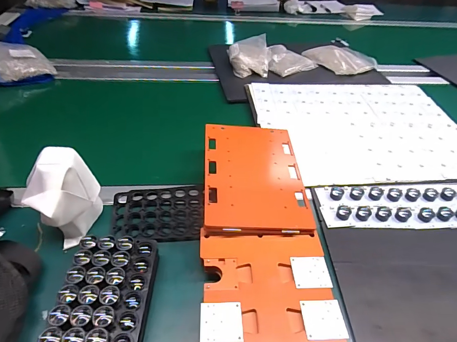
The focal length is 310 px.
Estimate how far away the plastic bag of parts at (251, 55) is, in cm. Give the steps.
Edge pixels: (264, 33), (264, 77)
Physical size ≈ 12.9 cm
Size in pixels = 77 - 33 = 44 px
Depth = focal length · physical size / size in pixels = 310 · 12.9 / 44 = 90.9 cm
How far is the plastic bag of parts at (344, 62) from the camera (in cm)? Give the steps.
Edge pixels: (302, 52), (377, 65)
Physical size ≈ 23.3 cm
Size in pixels = √((377 - 302)² + (65 - 52)²) = 76 px
Depth = focal length · physical size / size in pixels = 310 · 23.3 / 76 = 95.0 cm
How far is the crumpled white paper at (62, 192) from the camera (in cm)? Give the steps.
Edge pixels: (35, 161), (92, 225)
Physical size ≈ 12.3 cm
Size in pixels = √((92 - 35)² + (225 - 161)²) = 86 px
Depth = focal length · physical size / size in pixels = 310 · 12.3 / 86 = 44.3 cm
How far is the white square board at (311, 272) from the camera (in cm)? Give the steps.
Edge pixels: (290, 258), (332, 287)
Physical size ≈ 6.8 cm
Size in pixels = √((332 - 290)² + (287 - 258)²) = 51 px
Depth = focal length · physical size / size in pixels = 310 · 6.8 / 51 = 41.3 cm
